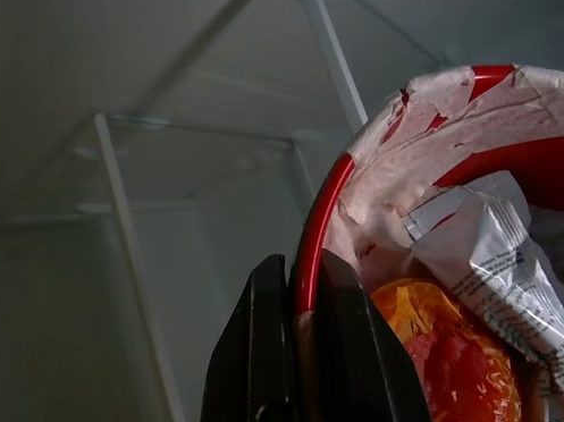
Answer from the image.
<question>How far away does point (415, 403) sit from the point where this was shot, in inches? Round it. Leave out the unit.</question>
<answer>3</answer>
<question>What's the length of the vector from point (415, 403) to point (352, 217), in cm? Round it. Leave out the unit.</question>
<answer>6</answer>
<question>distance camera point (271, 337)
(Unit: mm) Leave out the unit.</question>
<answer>74</answer>
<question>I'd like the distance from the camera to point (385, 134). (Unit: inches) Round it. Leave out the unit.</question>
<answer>4</answer>
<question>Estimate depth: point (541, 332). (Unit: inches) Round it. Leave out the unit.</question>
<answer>5</answer>
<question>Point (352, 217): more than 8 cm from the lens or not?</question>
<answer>yes</answer>
